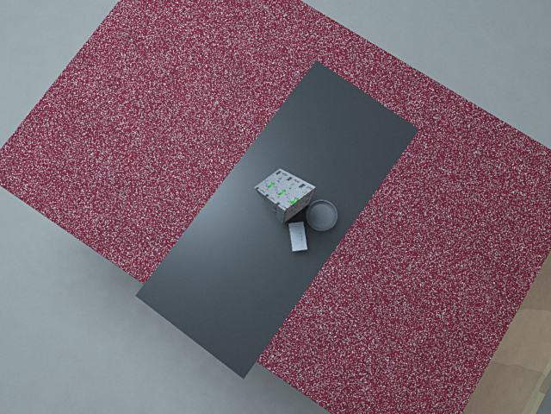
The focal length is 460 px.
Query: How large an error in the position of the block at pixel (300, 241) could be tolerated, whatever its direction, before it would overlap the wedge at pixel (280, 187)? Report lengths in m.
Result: 0.010 meters
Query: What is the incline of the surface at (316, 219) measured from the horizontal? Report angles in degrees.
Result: 1 deg
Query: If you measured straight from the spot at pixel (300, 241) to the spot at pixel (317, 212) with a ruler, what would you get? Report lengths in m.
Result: 0.079 meters
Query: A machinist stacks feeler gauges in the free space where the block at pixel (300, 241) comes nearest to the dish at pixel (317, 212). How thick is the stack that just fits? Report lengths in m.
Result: 0.009 meters
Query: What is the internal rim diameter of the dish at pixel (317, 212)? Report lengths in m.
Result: 0.064 meters
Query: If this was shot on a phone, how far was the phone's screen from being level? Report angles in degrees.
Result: 10 deg
